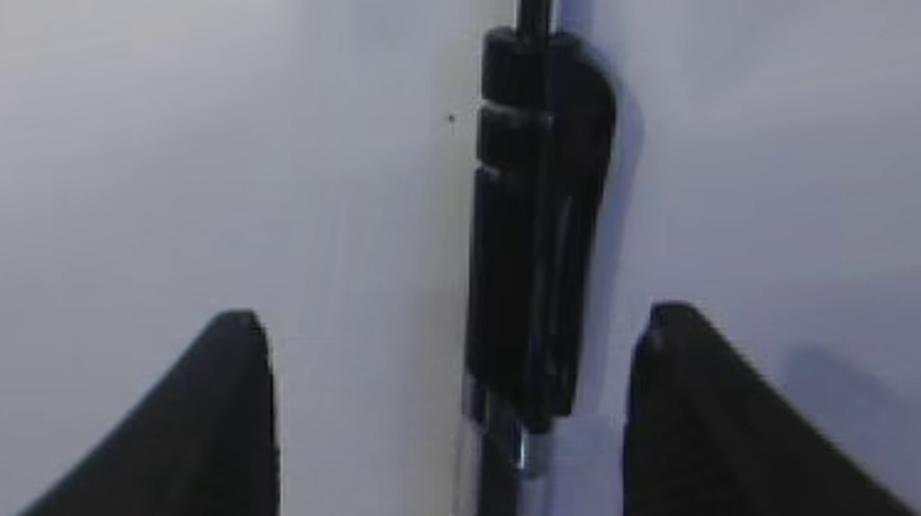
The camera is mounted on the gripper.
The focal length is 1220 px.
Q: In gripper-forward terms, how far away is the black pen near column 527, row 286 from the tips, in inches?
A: Approx. 0.9 in
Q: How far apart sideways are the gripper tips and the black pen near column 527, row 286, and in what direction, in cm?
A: Right by 1.1 cm
